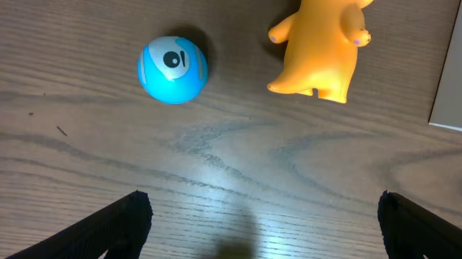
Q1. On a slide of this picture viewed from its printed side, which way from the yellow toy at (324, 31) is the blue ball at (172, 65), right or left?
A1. left

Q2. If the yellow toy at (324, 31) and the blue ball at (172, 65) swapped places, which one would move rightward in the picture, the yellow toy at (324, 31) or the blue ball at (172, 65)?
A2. the blue ball

